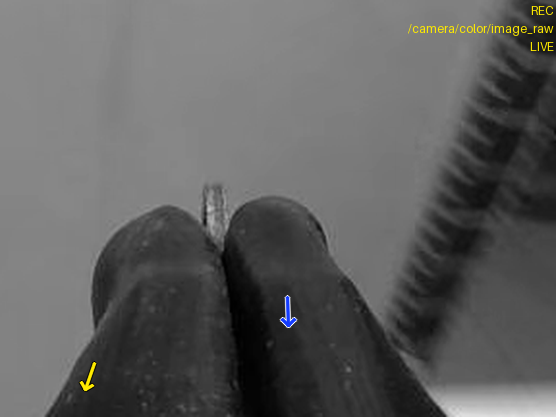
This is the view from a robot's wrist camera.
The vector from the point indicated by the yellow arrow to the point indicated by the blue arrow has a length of 0.7 inches.
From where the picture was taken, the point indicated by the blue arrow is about 2.8 inches away.
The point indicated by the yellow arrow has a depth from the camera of 2.5 inches.
